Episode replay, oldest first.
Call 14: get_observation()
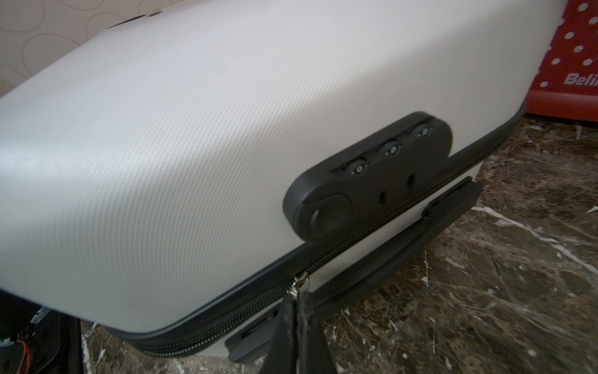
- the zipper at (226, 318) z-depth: 9.1 centimetres
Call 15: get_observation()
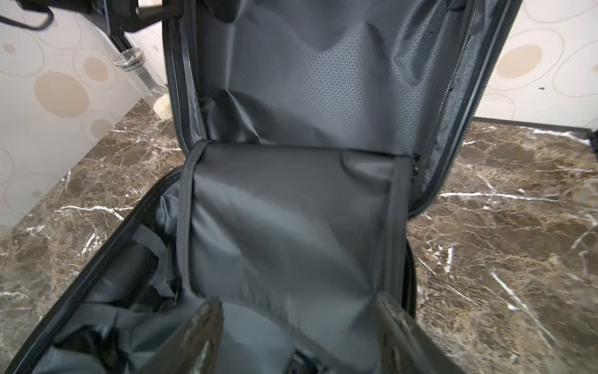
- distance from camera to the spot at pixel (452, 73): 16.7 centimetres
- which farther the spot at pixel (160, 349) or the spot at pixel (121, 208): The spot at pixel (121, 208)
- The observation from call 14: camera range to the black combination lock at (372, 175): 8.4 centimetres
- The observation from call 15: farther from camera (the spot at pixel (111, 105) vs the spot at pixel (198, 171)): The spot at pixel (111, 105)
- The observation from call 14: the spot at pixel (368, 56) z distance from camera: 7.8 centimetres
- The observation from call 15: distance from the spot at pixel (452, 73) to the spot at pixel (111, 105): 88.3 centimetres
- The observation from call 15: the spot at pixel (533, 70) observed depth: 38.6 centimetres
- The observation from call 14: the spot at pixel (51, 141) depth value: 6.1 centimetres
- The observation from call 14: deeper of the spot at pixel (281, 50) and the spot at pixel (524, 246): The spot at pixel (524, 246)
